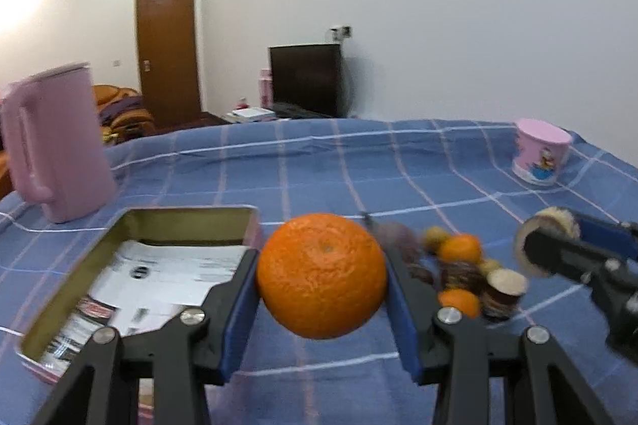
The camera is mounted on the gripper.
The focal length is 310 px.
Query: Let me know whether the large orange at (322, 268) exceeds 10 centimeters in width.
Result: No
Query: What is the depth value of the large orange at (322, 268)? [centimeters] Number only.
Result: 9.3
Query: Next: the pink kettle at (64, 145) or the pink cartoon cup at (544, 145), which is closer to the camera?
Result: pink kettle
